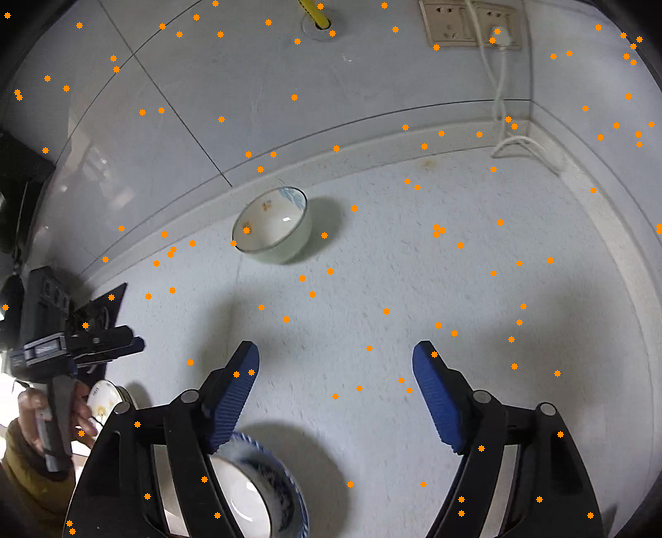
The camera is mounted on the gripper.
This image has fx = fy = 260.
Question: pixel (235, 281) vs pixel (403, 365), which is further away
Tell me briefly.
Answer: Pixel (235, 281) is the more distant one.

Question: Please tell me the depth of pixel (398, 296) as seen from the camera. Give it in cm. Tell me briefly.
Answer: Around 28.4 cm.

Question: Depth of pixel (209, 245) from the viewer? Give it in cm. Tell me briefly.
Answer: I'd say 46.6 cm.

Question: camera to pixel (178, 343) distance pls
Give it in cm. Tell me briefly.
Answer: Estimated at 36.6 cm.

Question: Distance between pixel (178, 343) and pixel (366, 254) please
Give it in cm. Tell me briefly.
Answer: Estimated: 33.8 cm.

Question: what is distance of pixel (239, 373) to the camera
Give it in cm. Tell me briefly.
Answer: I'd say 8.8 cm.

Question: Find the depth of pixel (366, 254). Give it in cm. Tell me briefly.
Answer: Around 32.8 cm.

